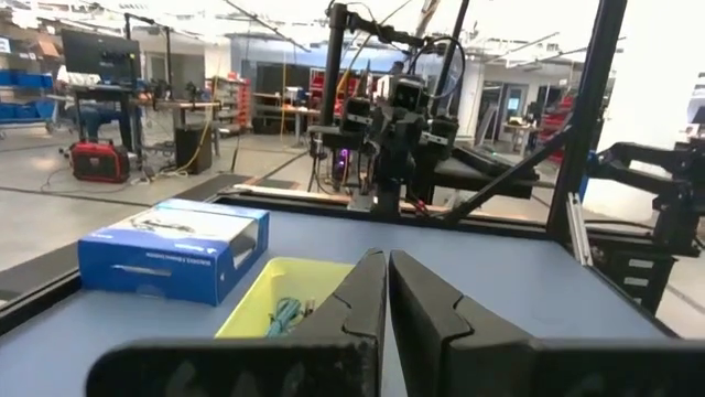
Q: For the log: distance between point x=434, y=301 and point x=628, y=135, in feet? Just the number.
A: 14.4
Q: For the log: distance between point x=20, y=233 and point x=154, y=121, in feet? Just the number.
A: 8.1
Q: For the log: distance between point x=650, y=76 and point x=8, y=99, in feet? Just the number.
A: 21.3
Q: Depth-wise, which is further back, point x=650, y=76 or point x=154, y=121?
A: point x=154, y=121
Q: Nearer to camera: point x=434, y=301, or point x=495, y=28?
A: point x=434, y=301
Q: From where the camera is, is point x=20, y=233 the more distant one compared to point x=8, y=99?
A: nope
